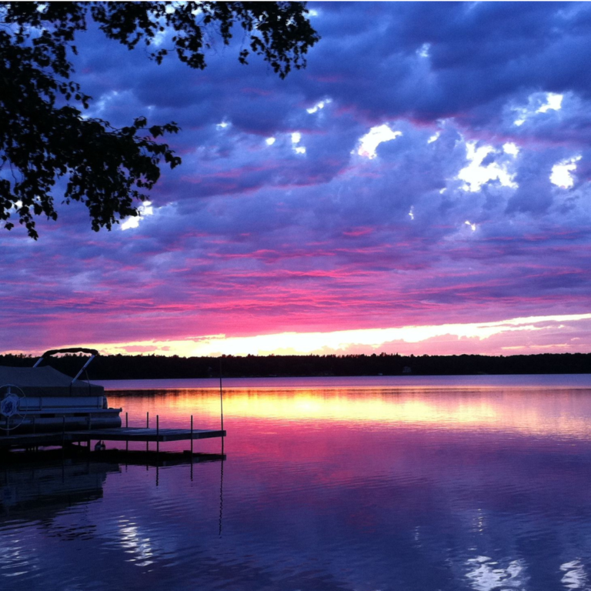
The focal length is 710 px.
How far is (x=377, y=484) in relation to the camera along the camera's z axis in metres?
29.9

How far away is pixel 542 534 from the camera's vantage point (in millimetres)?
19969

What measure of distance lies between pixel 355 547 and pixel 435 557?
2.16m

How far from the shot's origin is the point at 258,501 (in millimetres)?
25875

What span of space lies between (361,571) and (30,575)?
7.34 m

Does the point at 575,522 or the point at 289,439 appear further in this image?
the point at 289,439

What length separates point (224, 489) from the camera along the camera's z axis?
94.3 ft

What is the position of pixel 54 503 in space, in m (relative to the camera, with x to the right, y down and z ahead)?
(-8.52, 7.35, 24.97)

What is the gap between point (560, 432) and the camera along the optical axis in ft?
179

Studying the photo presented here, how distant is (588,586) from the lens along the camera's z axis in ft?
49.2

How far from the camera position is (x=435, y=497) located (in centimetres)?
2630

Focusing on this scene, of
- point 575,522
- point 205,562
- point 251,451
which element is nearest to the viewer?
point 205,562

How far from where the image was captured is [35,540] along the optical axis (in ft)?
61.4

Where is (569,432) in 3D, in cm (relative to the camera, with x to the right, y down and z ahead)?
(2102, 1050, 5431)

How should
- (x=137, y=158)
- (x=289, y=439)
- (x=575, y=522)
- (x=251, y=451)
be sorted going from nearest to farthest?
(x=137, y=158), (x=575, y=522), (x=251, y=451), (x=289, y=439)

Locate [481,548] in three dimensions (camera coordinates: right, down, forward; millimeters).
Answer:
(4799, 6528, 18250)

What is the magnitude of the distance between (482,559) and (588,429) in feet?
145

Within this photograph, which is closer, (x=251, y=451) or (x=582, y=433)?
(x=251, y=451)

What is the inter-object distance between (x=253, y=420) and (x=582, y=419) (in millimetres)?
32312

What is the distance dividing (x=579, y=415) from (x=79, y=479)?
185 ft

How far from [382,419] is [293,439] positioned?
22.3 m

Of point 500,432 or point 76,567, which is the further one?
point 500,432

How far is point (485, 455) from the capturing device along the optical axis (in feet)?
132
